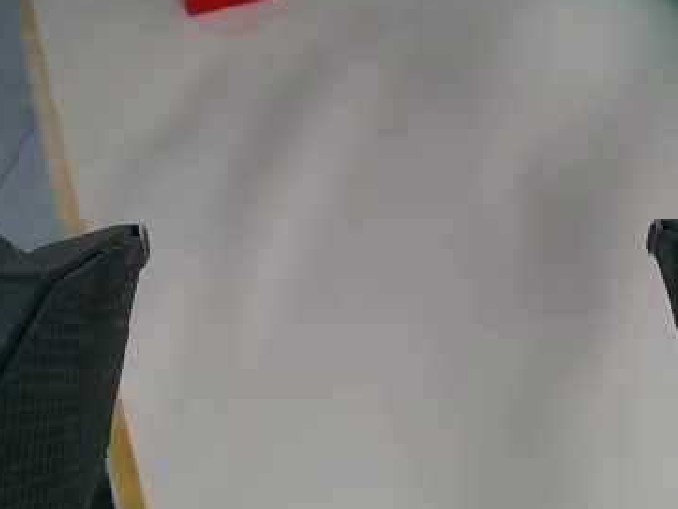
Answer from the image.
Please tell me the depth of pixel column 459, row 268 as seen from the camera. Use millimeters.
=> Its depth is about 196 mm.
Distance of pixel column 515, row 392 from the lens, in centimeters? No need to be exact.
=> I'd estimate 18 cm.
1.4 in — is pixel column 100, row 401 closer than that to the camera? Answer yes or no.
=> no
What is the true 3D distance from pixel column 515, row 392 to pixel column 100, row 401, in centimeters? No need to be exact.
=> roughly 12 cm
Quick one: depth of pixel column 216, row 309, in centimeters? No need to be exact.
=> I'd say 19 cm.
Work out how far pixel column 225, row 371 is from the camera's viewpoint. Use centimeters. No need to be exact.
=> Approximately 18 cm.
